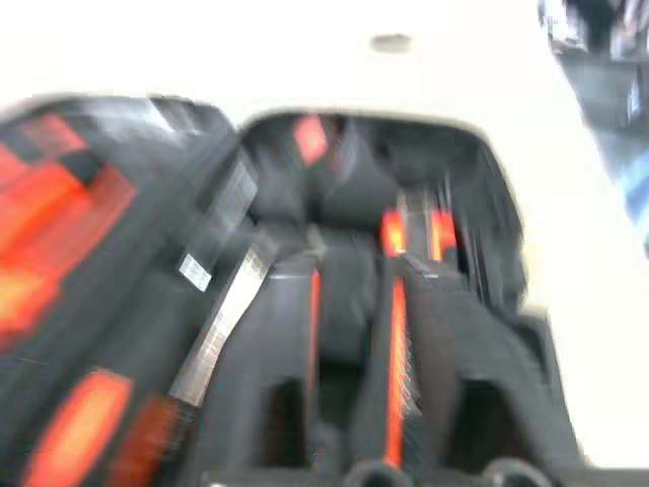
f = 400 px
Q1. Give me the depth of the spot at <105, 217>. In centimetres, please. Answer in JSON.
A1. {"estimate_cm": 13.9}

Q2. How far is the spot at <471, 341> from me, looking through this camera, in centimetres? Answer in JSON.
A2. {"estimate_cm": 6.5}

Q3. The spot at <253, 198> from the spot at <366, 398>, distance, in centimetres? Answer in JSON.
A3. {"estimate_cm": 9.3}

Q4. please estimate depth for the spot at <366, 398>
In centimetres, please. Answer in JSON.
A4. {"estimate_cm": 9.0}

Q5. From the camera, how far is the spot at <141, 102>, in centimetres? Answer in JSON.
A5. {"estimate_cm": 19.6}

